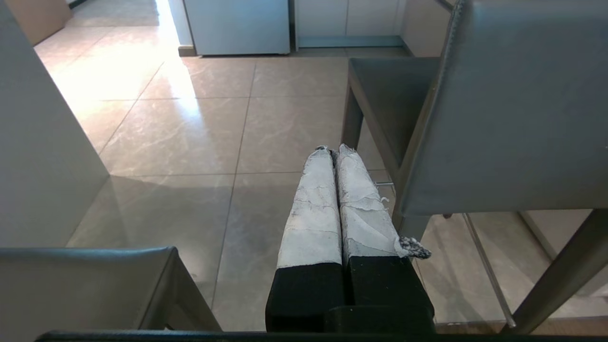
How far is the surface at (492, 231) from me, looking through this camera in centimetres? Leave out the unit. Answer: 107.7
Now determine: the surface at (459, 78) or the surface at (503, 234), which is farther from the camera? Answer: surface at (503, 234)
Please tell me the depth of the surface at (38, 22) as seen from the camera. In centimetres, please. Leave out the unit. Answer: 226.2
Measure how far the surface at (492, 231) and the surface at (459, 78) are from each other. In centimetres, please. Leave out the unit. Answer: 98.5
